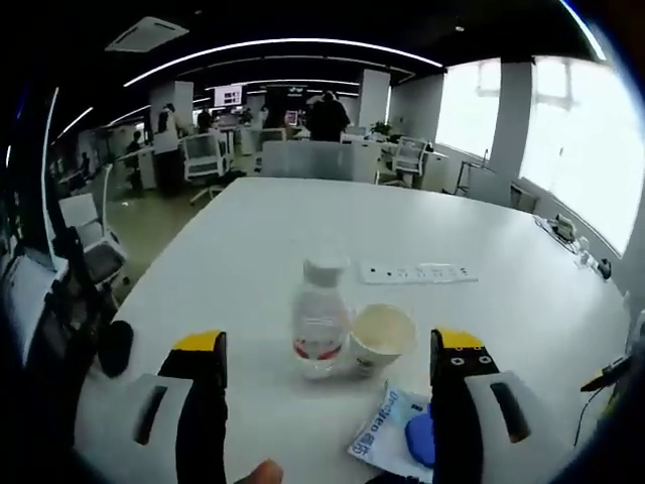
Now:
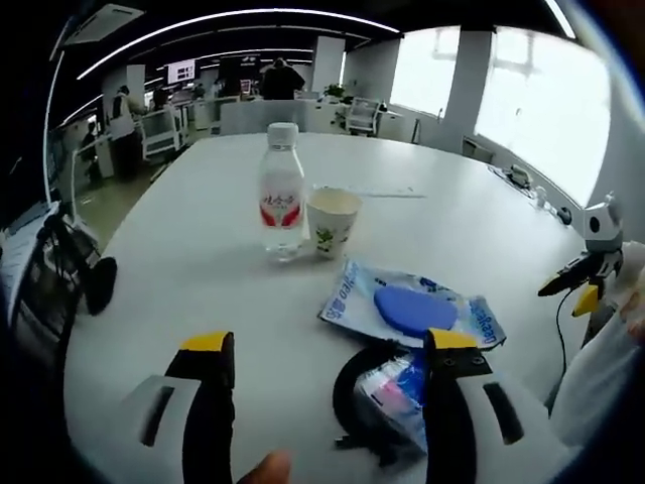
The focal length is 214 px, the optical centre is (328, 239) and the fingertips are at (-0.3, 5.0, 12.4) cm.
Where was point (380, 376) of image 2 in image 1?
out of view
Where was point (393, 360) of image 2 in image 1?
out of view
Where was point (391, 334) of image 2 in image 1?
[413, 470]
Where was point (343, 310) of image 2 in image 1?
[371, 443]
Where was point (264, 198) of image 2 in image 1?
[297, 338]
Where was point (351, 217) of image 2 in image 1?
[396, 356]
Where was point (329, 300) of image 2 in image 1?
[359, 435]
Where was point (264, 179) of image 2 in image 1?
[299, 310]
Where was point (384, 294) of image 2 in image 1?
[416, 426]
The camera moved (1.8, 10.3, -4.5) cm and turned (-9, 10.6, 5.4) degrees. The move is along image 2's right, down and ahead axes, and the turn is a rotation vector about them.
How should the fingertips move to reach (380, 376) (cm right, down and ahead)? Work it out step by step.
Match in image 1: out of view, so can't triangulate
Estimated depth ~ 14.9 cm
Right of the camera ~ 4.4 cm
Down from the camera ~ 11.5 cm
From the fingertips = (right, down, depth) - fingertips = (4.4, 11.5, 14.9) - (-0.3, 5.0, 12.4) = (4.7, 6.5, 2.5) cm
Between the fingers? no
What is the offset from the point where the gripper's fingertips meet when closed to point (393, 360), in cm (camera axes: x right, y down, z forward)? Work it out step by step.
Match in image 1: out of view, so can't triangulate
Estimated depth ~ 16.9 cm
Right of the camera ~ 6.1 cm
Down from the camera ~ 11.2 cm
From the fingertips = (right, down, depth) - fingertips = (6.1, 11.2, 16.9) - (-0.3, 5.0, 12.4) = (6.4, 6.2, 4.5) cm
Between the fingers? no
